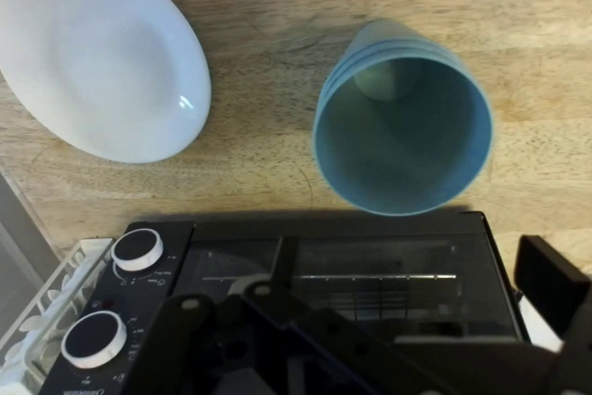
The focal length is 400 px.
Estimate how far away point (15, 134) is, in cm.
38.5
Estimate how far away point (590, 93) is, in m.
0.338
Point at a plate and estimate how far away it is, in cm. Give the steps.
Location: (101, 61)
Edges: (7, 81), (210, 81)
Apparent size = 210 - 7 = 203 px
Real size ≈ 17.3 cm
Distance from the camera = focal length × real size / apparent size = 400 × 17.3 / 203 = 34.1 cm
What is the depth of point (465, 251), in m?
0.355
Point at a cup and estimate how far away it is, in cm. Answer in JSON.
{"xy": [403, 129], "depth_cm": 28.6}
